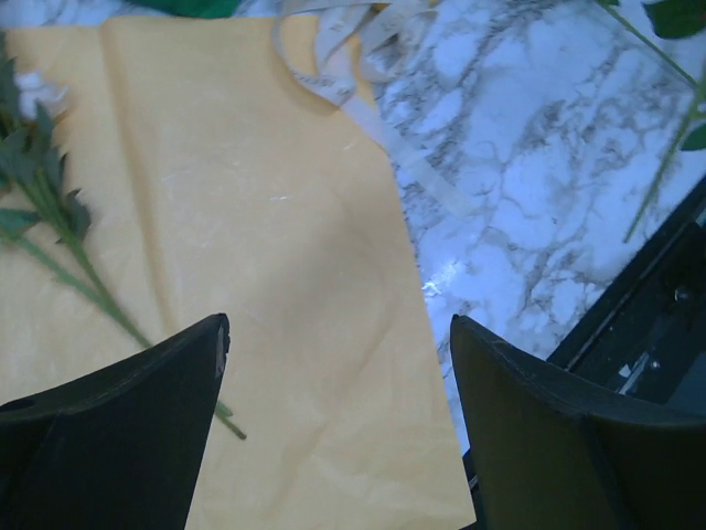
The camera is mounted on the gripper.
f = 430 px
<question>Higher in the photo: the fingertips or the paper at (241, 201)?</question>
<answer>the paper at (241, 201)</answer>
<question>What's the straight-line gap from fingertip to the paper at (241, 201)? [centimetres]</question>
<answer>29.0 centimeters</answer>
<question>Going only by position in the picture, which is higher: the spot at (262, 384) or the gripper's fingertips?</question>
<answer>the gripper's fingertips</answer>
